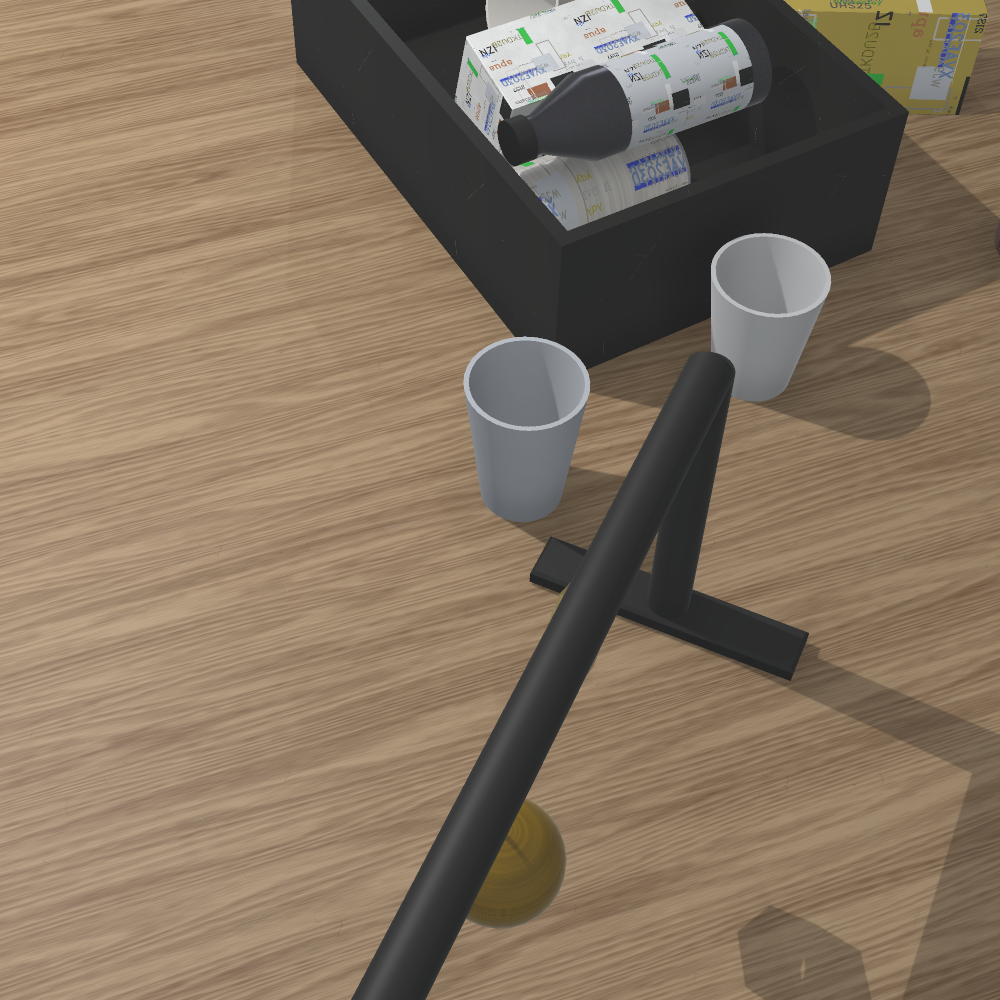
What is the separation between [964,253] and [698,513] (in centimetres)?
40.2

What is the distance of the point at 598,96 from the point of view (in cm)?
103.4

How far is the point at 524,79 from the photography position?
1098 mm

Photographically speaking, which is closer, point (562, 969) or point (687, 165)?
point (562, 969)

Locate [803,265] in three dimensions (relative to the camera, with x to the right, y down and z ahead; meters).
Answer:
(0.189, -0.146, 1.013)

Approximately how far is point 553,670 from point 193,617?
337 mm

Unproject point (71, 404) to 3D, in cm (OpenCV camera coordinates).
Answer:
(-27.1, -6.0, 103.0)

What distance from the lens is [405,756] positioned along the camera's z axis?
879 millimetres

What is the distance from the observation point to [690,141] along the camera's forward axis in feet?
3.928

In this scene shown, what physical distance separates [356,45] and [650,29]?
20.5cm

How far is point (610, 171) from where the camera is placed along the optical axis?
1081mm

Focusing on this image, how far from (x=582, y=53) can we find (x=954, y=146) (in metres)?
0.297

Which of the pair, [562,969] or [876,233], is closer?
[562,969]

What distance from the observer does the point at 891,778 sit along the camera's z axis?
0.877 m

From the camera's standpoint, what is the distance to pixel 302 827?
852mm

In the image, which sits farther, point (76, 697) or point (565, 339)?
point (565, 339)

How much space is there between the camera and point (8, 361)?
1051mm
